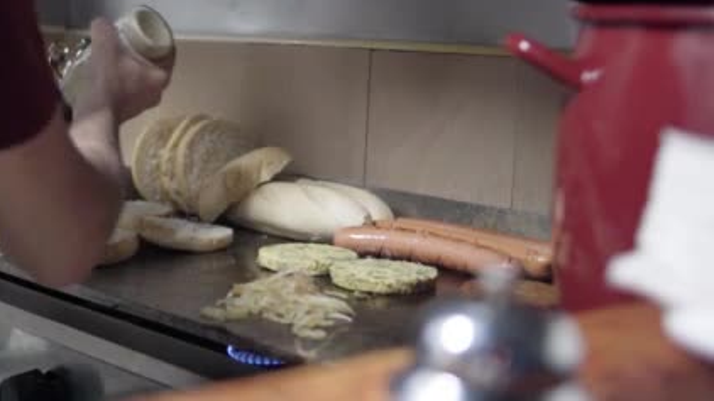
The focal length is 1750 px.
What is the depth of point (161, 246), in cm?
218.6
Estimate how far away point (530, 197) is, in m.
2.171
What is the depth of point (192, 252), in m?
2.171
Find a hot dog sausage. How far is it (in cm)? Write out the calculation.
Location: (420, 249)
Edges: (335, 236), (518, 266)
Apparent size = sqrt((518 - 335)^2 + (266 - 236)^2) = 185 px
Actual size ≈ 22.0 cm
Depth = focal length * actual size / apparent size = 1750 * 22.0 / 185 = 208.1 cm
